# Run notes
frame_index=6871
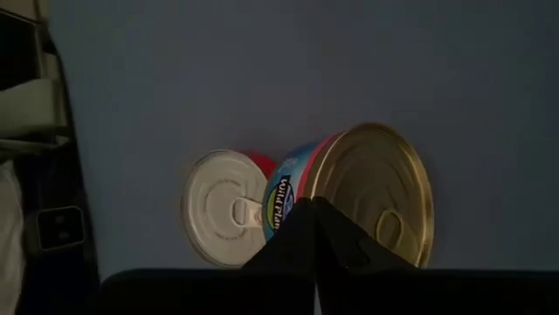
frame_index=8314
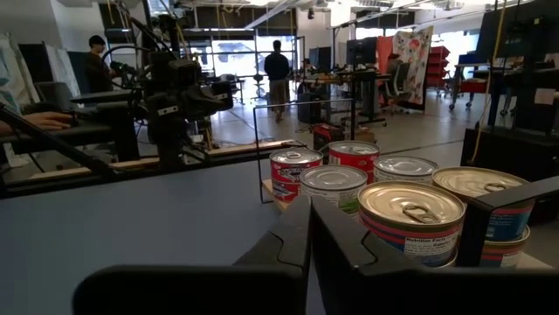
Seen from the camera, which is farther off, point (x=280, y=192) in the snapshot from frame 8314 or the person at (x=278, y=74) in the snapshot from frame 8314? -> person at (x=278, y=74) in the snapshot from frame 8314
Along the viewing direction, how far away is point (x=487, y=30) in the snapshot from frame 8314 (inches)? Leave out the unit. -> 97.7
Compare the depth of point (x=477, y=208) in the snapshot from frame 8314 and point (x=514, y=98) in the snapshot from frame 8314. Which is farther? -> point (x=514, y=98) in the snapshot from frame 8314
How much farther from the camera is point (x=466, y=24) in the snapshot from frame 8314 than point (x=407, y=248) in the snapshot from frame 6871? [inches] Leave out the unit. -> 197.5
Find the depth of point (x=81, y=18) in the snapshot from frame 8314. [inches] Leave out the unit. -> 176.7
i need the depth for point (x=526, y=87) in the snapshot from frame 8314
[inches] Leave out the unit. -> 90.8
